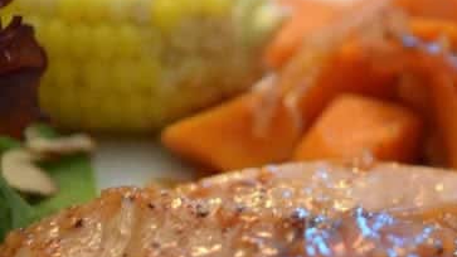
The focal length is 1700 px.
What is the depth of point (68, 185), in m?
0.349
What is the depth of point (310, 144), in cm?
35.7
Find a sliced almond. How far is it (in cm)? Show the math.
Location: (57, 144)
Edges: (27, 142), (95, 146)
Apparent size = sqrt((95 - 27)^2 + (146 - 142)^2) = 68 px
Real size: about 1.4 cm
Depth = focal length * real size / apparent size = 1700 * 1.4 / 68 = 35.0 cm
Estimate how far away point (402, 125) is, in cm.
36.0
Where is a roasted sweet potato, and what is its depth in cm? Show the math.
Location: (277, 106)
Edges: (181, 156), (370, 58)
Apparent size = sqrt((370 - 181)^2 + (156 - 58)^2) = 213 px
Real size: about 4.6 cm
Depth = focal length * real size / apparent size = 1700 * 4.6 / 213 = 36.7 cm
